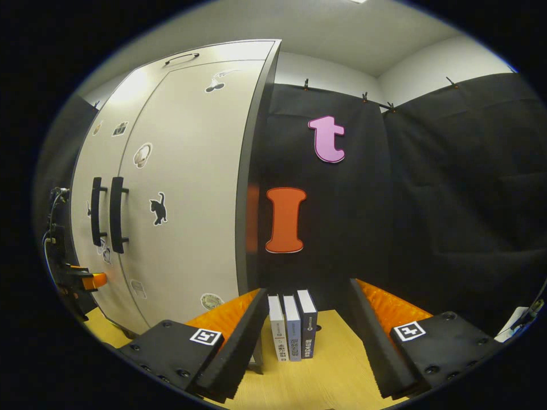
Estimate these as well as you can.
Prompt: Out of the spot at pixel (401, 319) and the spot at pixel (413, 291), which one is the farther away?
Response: spot at pixel (413, 291)

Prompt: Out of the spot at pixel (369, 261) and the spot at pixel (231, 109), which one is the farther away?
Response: spot at pixel (369, 261)

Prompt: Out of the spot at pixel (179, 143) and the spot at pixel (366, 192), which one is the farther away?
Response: spot at pixel (366, 192)

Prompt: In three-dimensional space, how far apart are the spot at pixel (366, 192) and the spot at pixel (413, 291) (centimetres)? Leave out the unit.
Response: 62.4

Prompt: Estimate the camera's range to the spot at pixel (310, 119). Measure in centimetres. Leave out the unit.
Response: 77.4

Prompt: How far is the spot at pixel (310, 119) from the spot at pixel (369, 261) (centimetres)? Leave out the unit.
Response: 84.4

